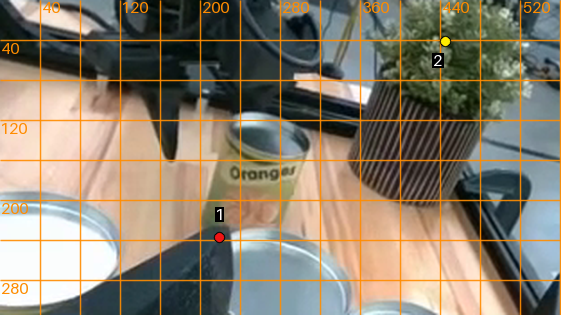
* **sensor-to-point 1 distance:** 10.2 cm
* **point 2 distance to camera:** 53.5 cm
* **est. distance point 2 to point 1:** 48.1 cm
